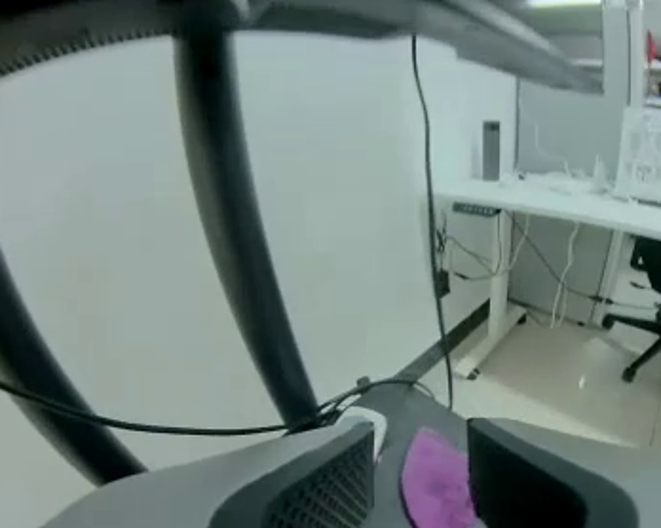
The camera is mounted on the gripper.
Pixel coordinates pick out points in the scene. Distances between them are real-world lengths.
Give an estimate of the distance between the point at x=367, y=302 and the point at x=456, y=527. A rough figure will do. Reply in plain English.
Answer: I get 27 in.
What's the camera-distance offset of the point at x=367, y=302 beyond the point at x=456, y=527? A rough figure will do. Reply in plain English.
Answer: 27 in more distance.
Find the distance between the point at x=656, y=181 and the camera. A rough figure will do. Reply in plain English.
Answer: Close to 16 in.
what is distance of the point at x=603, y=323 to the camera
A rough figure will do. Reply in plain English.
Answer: It's roughly 38 in from the lens.
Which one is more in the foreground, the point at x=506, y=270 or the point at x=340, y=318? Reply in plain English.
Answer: The point at x=340, y=318 sits closer.
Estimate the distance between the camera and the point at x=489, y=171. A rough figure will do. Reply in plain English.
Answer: It's 37 in away.
